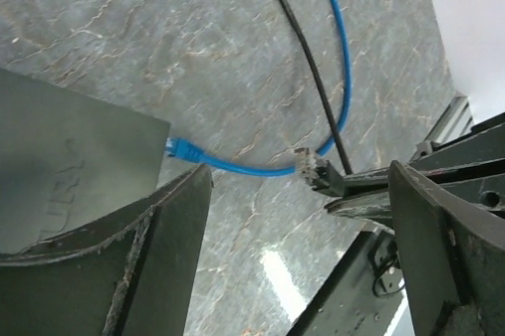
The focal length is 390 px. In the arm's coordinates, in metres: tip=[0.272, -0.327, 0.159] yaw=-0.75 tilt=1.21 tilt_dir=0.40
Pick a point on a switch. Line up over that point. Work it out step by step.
Switch: at (49, 154)
Going straight down, the gripper lands at: (147, 176)
Offset right in the image ≈ -0.053 m
Offset up in the image ≈ 0.011 m
Image right, in the arm's axes = (cos(yaw), sin(yaw)) = (cos(-0.75), sin(-0.75)) = (0.732, -0.682)
Image up, in the arm's axes = (-sin(yaw), cos(yaw)) = (0.682, 0.732)
Move = offset right · image right + offset up · image up = -0.053 · (0.732, -0.682) + 0.011 · (0.682, 0.732) = (-0.031, 0.044) m
Target = tip + move = (0.272, -0.327) + (-0.031, 0.044) = (0.241, -0.283) m
Length of the move = √((-0.031)² + 0.044²) = 0.054 m
Already lined up (within 0.02 m)? 0.054 ≥ 0.02, so no
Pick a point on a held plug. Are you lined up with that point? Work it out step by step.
Held plug: at (313, 166)
Going straight down, the gripper lands at: (147, 176)
Offset right in the image ≈ 0.014 m
Offset up in the image ≈ 0.003 m
Image right, in the arm's axes = (cos(yaw), sin(yaw)) = (cos(-0.75), sin(-0.75)) = (0.732, -0.682)
Image up, in the arm's axes = (-sin(yaw), cos(yaw)) = (0.682, 0.732)
Move = offset right · image right + offset up · image up = 0.014 · (0.732, -0.682) + 0.003 · (0.682, 0.732) = (0.012, -0.007) m
Target = tip + move = (0.272, -0.327) + (0.012, -0.007) = (0.284, -0.334) m
Length of the move = √(0.012² + (-0.007)²) = 0.014 m
Lined up (within 0.02 m)? 0.014 < 0.02, so yes
